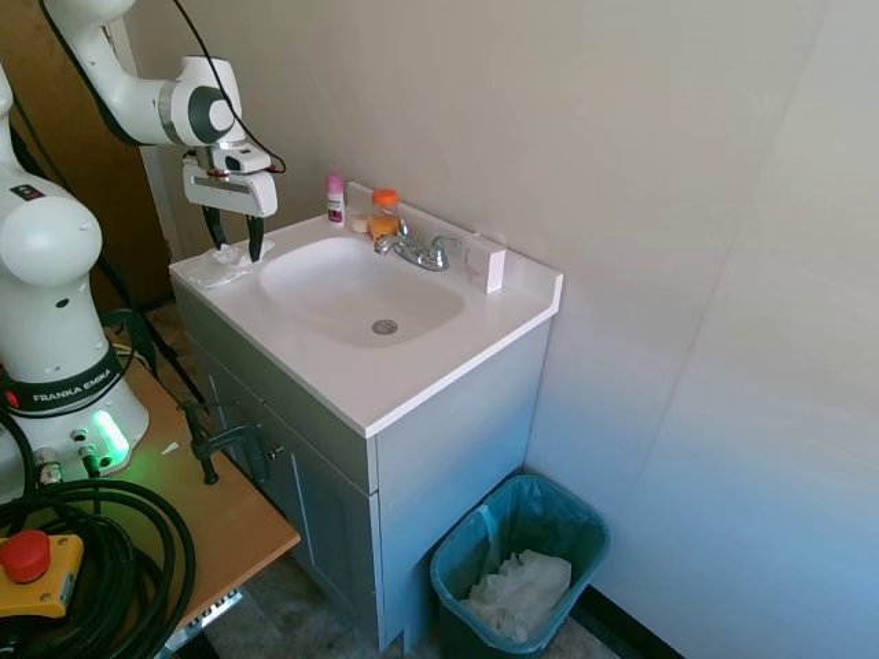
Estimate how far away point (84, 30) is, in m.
0.685
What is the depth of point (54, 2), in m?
0.658
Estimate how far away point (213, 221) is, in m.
1.037
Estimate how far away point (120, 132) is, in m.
0.834
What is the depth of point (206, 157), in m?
0.928
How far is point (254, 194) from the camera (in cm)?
94.0
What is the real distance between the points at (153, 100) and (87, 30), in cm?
12.9
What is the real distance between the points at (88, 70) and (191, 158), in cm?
25.4
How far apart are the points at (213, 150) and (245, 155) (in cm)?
5.2
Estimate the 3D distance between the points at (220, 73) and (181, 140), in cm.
13.5
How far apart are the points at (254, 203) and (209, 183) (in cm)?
11.1
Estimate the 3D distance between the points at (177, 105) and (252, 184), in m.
0.167
